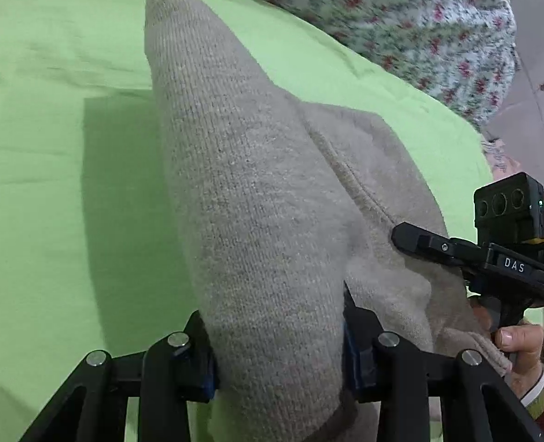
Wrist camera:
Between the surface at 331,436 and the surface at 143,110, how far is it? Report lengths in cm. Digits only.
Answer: 24.2
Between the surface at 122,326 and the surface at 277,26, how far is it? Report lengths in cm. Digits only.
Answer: 39.9
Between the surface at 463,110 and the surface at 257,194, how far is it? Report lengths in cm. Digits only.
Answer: 86.8
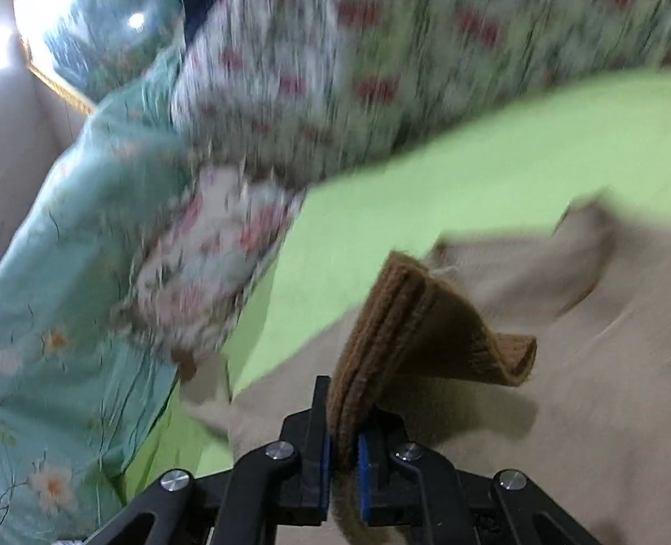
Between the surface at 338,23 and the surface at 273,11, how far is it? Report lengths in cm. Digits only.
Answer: 9.1
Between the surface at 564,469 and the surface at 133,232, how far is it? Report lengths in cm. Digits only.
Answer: 69.6
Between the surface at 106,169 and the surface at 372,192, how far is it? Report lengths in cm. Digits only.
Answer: 50.7
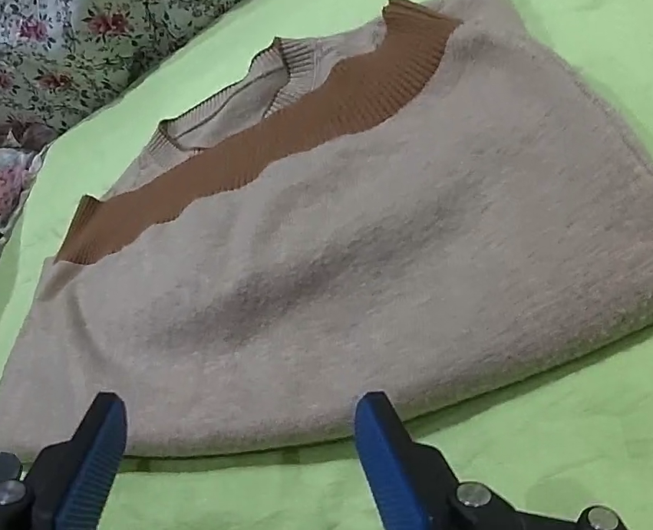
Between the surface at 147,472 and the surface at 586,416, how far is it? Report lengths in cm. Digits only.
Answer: 21.9
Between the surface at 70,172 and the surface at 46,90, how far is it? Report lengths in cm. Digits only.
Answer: 15.7
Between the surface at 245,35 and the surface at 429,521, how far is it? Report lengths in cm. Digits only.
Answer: 48.2
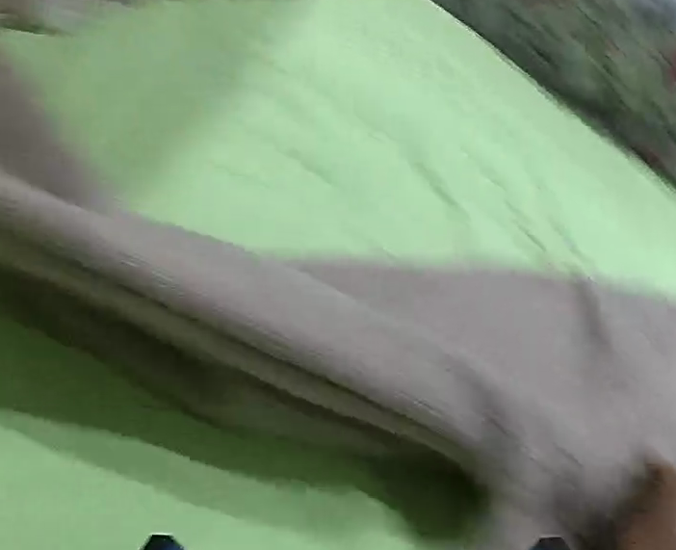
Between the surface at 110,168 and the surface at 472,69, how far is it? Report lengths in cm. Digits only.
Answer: 28.5
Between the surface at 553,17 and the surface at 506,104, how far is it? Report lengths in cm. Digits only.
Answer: 11.3
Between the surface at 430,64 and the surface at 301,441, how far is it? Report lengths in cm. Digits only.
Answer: 29.6
